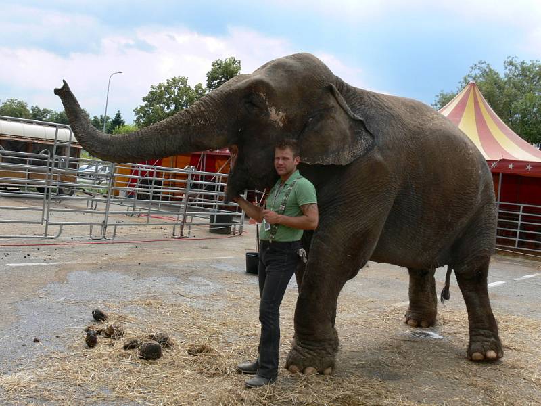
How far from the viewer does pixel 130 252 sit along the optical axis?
9.88m

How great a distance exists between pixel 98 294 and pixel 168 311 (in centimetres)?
109

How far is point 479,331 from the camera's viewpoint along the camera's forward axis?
203 inches

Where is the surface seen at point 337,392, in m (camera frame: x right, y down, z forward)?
(0.46, 1.32, 3.88)

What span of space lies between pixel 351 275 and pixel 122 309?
8.43 ft

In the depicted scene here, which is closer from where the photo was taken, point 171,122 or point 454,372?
point 171,122

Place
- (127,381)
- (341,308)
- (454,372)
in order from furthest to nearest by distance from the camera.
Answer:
(341,308) > (454,372) > (127,381)

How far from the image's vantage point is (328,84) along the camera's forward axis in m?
4.29

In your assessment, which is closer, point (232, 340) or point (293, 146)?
point (293, 146)

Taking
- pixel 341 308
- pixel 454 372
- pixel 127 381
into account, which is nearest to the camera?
pixel 127 381

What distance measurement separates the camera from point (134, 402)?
3.47 metres

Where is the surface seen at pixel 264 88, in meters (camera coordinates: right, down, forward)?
(-0.04, -0.82, 4.02)

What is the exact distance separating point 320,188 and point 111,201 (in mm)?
8863

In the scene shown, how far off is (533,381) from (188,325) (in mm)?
3049

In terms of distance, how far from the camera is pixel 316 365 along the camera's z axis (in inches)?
166

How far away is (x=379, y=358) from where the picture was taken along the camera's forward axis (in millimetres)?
4914

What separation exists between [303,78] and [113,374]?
2.54 meters

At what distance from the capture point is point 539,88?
122ft

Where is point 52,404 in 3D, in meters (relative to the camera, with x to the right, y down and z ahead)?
(-1.30, 1.21, 3.33)

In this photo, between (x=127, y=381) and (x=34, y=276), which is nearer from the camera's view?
(x=127, y=381)

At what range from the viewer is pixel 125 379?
150 inches

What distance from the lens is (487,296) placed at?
5.36 metres

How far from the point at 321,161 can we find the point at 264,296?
42.6 inches
